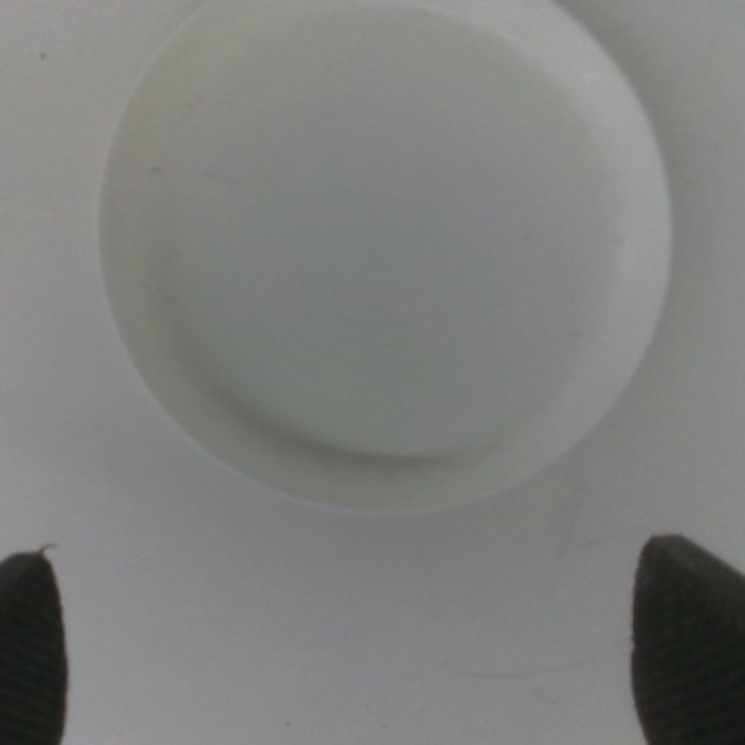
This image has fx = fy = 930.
(1) How deep is the white bowl located at [385, 245] relative to the fingertips, in the gripper's pointing direction?
Solution: The along-axis distance from the fingertips to the white bowl located at [385, 245] works out to 20.7 cm.
(2) In which lateral direction, left or right, does the white bowl located at [385, 245] sit relative to the gripper?
Solution: The side of the gripper that the white bowl located at [385, 245] is on is the right.
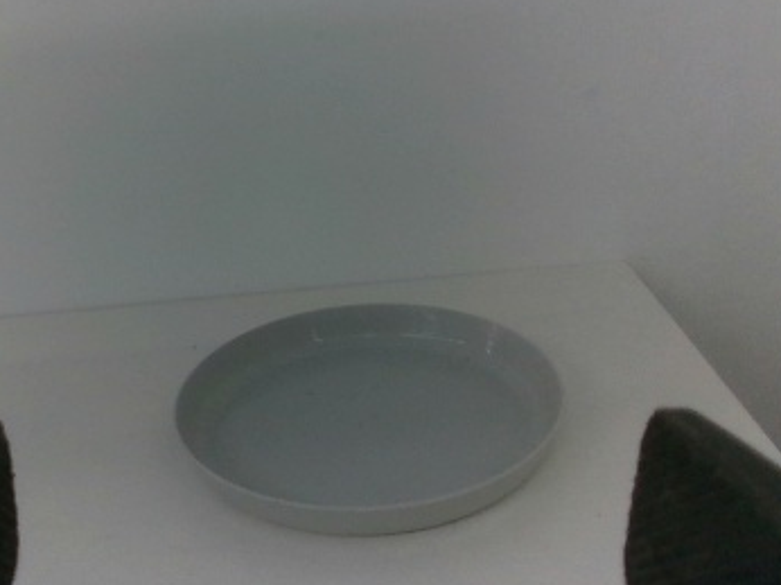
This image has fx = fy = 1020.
(3) How deep is the grey bowl located at [369, 412] relative to the fingertips, in the gripper's pointing direction?
Solution: The along-axis distance from the fingertips to the grey bowl located at [369, 412] works out to 34.6 cm.
(4) In which lateral direction, left or right, does the grey bowl located at [369, 412] sit relative to the gripper?
Solution: The side of the gripper that the grey bowl located at [369, 412] is on is the right.
